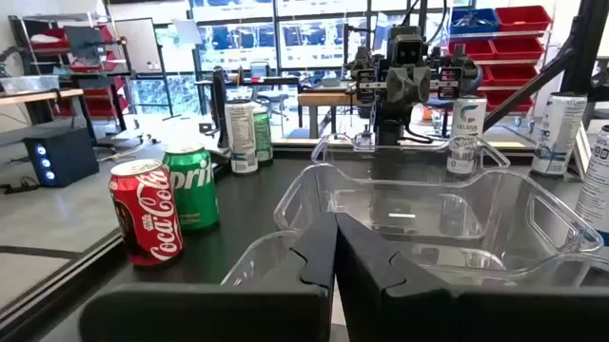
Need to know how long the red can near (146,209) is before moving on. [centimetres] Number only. 12.4
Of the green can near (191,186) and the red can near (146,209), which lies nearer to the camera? red can
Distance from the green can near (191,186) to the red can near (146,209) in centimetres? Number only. 7.8
